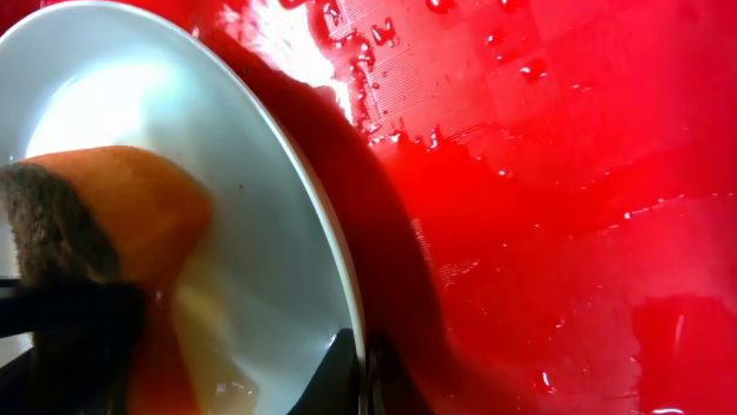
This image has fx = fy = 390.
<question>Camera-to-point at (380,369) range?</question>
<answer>7.1 centimetres</answer>
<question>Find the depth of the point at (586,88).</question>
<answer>7.6 centimetres</answer>
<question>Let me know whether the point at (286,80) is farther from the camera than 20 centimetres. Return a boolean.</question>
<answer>false</answer>
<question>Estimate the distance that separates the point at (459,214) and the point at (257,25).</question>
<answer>7.4 centimetres</answer>
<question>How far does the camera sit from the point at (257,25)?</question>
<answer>10.3 centimetres</answer>
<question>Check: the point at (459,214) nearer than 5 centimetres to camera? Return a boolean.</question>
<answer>false</answer>
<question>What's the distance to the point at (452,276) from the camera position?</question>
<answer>9.0 centimetres</answer>
